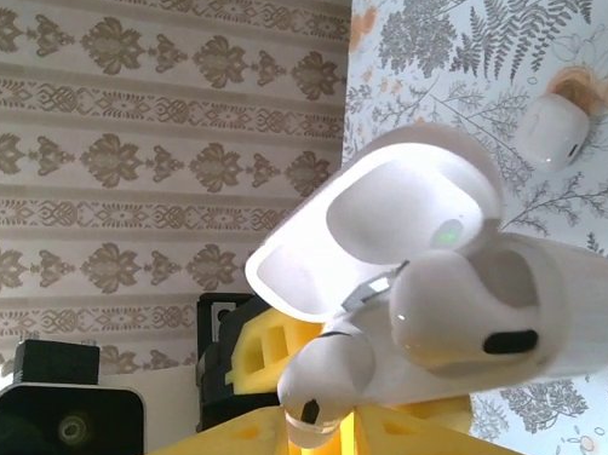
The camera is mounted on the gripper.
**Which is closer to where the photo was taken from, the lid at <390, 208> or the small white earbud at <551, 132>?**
the lid

